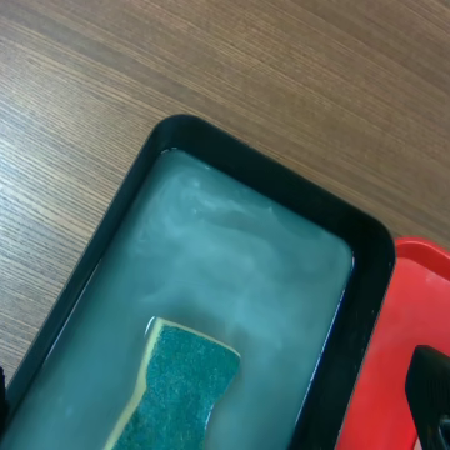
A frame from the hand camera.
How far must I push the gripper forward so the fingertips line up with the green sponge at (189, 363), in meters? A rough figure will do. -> 0.11
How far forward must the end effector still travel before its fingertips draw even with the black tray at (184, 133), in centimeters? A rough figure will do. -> 20
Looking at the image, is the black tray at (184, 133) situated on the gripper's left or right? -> left
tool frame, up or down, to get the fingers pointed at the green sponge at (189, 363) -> down
